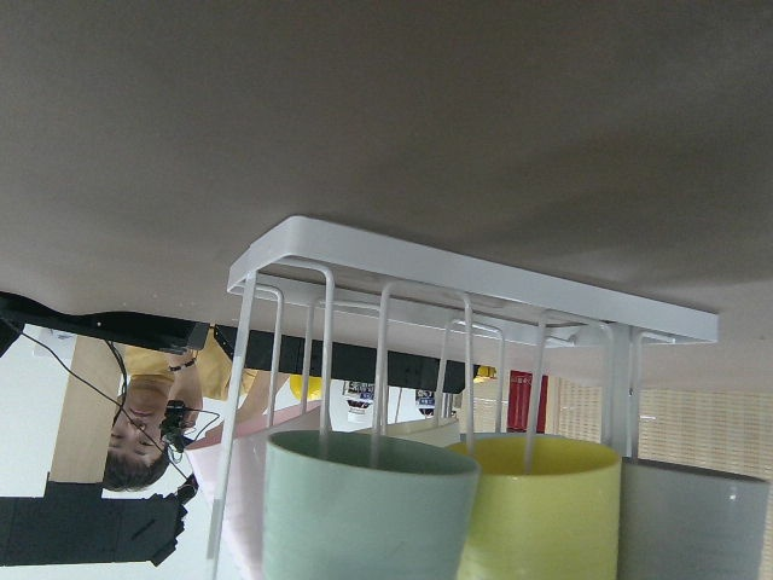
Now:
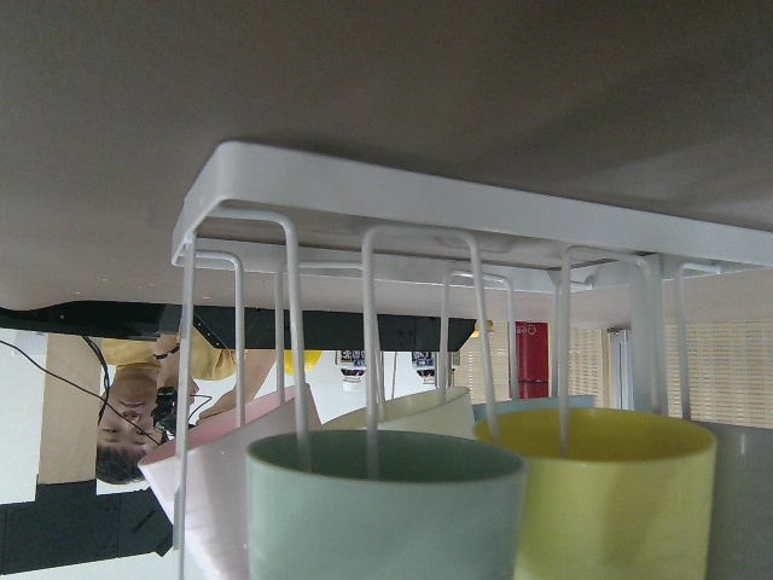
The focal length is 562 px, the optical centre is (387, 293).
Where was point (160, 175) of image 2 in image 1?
[240, 229]
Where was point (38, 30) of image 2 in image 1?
[202, 153]
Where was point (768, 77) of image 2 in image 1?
[658, 216]
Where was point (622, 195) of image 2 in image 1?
[584, 274]
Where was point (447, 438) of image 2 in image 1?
[433, 447]
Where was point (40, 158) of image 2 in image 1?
[160, 211]
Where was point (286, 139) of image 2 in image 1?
[338, 218]
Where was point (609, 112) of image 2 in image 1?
[559, 225]
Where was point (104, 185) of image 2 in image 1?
[196, 231]
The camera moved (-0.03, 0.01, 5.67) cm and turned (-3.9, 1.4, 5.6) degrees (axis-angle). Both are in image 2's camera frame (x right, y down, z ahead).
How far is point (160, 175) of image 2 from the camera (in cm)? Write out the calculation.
In image 1: (240, 229)
Lens distortion: small
With the camera's turn undone = (240, 229) rotated by (3.9, -1.4, -5.6) degrees = (216, 205)
Shift in x = 216 - 160 = 56 px
Pixels from centre = 216 - 387 = -171 px
Depth = (focal length * move right - pixels from centre * move ahead) / shift = (562 * (-0.03) - (-171) * 5.67) / 56 = (-16.86 - (-969.57)) / 56 = 952.71 / 56 = 17.0 cm
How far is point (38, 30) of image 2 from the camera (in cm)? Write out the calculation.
In image 1: (202, 153)
Lens distortion: small
With the camera's turn undone = (202, 153) rotated by (3.9, -1.4, -5.6) degrees = (168, 130)
Shift in x = 168 - 38 = 130 px
Pixels from centre = 168 - 387 = -219 px
Depth = (focal length * move right - pixels from centre * move ahead) / shift = (562 * (-0.03) - (-219) * 5.67) / 130 = (-16.86 - (-1241.73)) / 130 = 1224.87 / 130 = 9.4 cm
